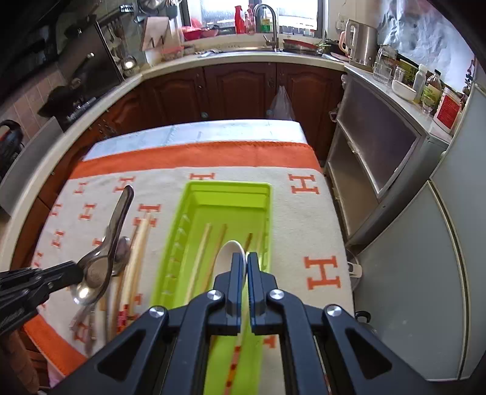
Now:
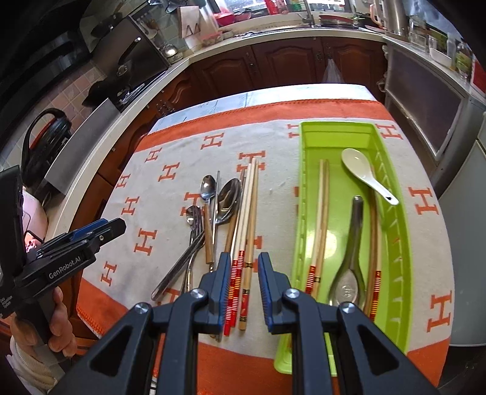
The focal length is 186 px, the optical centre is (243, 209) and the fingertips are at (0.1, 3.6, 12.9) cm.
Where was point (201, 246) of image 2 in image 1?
[103, 292]
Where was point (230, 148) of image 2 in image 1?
[135, 196]
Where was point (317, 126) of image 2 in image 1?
[206, 186]
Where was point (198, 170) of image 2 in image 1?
[107, 215]
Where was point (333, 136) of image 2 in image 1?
[224, 195]
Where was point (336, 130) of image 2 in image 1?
[227, 190]
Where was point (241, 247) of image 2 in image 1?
[126, 301]
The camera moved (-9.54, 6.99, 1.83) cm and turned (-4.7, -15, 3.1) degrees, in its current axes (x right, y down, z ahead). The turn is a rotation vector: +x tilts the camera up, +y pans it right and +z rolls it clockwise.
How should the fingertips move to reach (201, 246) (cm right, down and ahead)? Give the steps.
Match in image 1: (103, 292)
Lens distortion: too large to triangulate
Depth ≈ 24.1 cm
Right of the camera ≈ -5.6 cm
Down from the camera ≈ 4.9 cm
From the fingertips = (right, down, depth) - fingertips = (-5.6, 4.9, 24.1) - (0.1, 3.6, 12.9) = (-5.7, 1.3, 11.2) cm
Would closing now pinch that exact spot? no
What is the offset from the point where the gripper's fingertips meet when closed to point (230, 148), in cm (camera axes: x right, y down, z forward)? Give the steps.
Match in image 1: (135, 196)
Lens distortion: too large to triangulate
Depth ≈ 32.9 cm
Right of the camera ≈ -2.4 cm
Down from the camera ≈ -11.3 cm
From the fingertips = (right, down, depth) - fingertips = (-2.4, -11.3, 32.9) - (0.1, 3.6, 12.9) = (-2.5, -14.9, 20.0) cm
Would closing now pinch that exact spot? no
